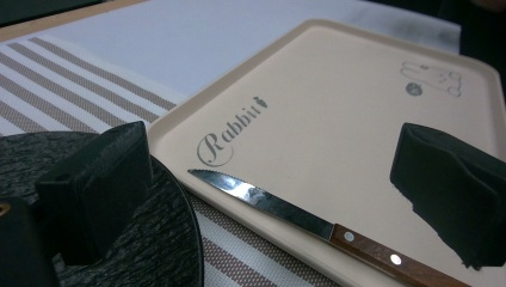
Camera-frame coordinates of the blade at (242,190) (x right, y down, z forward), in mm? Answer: (-7, 33, 184)
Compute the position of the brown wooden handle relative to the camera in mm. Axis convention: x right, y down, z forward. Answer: (92, 74, 147)
